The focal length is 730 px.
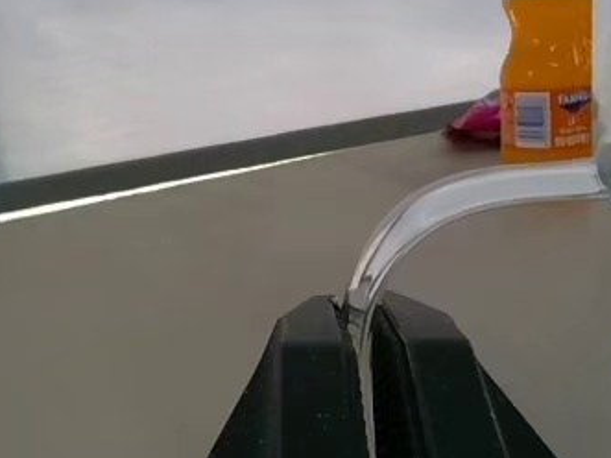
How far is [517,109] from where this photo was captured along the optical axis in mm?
433

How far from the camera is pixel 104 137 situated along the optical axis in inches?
27.82

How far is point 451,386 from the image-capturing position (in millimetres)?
71

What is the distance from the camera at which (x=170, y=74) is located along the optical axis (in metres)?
0.722

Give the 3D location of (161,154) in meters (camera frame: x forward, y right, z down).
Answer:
(0.728, -0.143, -0.074)

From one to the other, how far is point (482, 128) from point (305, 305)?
0.526 metres

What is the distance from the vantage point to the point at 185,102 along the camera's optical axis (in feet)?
2.402

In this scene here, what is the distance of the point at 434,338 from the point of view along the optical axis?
0.078 metres

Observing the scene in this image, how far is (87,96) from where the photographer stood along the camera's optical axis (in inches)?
27.38

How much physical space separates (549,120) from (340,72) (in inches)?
15.55

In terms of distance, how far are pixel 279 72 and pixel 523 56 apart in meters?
0.374

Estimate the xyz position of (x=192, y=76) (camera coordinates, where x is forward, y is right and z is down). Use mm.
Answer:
(730, -112, -151)

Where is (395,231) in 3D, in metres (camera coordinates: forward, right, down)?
(0.096, 0.012, 0.001)

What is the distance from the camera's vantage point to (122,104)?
70.9cm

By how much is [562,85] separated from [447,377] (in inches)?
14.99

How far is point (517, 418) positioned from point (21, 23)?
68.4 cm

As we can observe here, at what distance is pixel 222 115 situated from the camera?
0.748 metres
